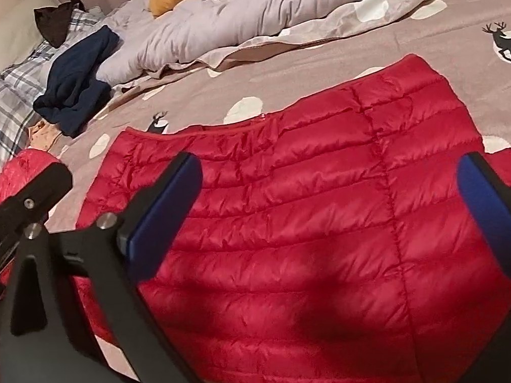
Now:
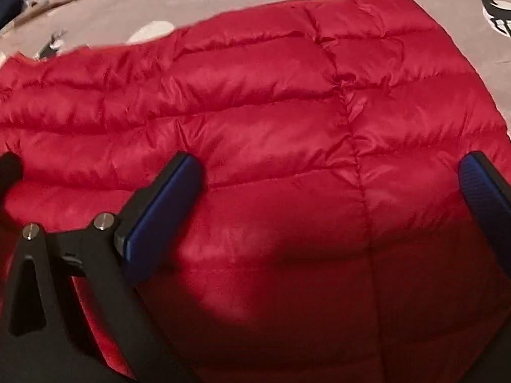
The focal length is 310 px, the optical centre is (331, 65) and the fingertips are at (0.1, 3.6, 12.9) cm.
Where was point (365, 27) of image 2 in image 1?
[389, 93]
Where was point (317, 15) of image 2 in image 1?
[359, 93]
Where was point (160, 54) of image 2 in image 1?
[268, 134]
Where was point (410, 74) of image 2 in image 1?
[417, 119]
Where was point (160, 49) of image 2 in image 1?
[267, 131]
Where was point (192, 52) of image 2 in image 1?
[289, 130]
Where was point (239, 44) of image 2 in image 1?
[315, 121]
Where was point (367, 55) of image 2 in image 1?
[390, 113]
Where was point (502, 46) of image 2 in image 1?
[507, 73]
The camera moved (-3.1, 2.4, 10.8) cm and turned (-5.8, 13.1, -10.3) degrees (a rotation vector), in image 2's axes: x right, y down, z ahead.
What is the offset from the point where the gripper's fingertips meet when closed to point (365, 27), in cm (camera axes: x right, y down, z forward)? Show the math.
In image 1: (389, 93)
Lens distortion: small
Without the rotation = (389, 93) rotated by (5.8, -13.1, 10.3) degrees = (315, 65)
Parallax in x = 315 - 365 = -50 px
Pixels from centre = 315 - 331 = -16 px
Depth = (focal length * move right - pixels from centre * move ahead) / parallax = (310 * (-3.1) - (-16) * 10.8) / (-50) = (-961 - (-172.8)) / (-50) = -788.2 / (-50) = 15.8 cm
Right of the camera = (x - centre x) * depth / focal length = (365 - 331) * 15.8 / 310 = 1.7 cm
Down from the camera = (y - centre y) * depth / focal length = (27 - 65) * 15.8 / 310 = -1.9 cm
Offset = (right, down, depth) - fingertips = (1.7, -1.9, 15.8) - (0.1, 3.6, 12.9) = (1.6, -5.5, 2.9) cm
Between the fingers? no
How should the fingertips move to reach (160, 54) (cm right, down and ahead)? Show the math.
In image 1: (268, 134)
Lens distortion: too large to triangulate
Depth by eye: about 13.9 cm
Right of the camera: about -8.6 cm
Down from the camera: about -0.6 cm
Offset = (right, down, depth) - fingertips = (-8.6, -0.6, 13.9) - (0.1, 3.6, 12.9) = (-8.7, -4.2, 1.0) cm
Between the fingers? no
